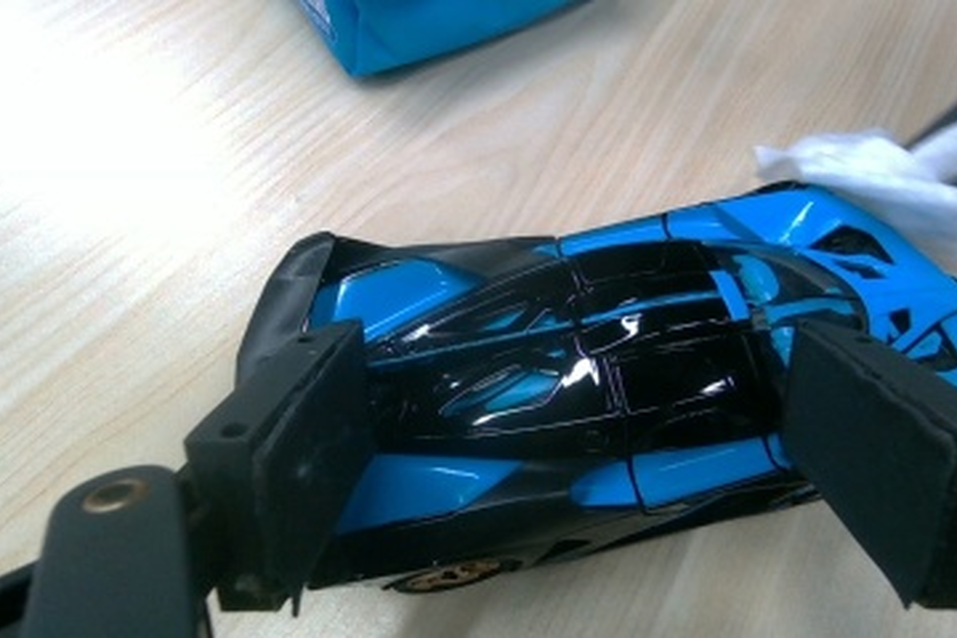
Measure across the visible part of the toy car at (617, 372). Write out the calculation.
True size ≈ 5.8 cm
Endpoints: (584, 233), (657, 532)
Size in the image = √((657 - 584)² + (532 - 233)²) = 308 px
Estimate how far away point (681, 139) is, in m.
0.183
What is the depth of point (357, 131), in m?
0.188
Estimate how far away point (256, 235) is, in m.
0.164
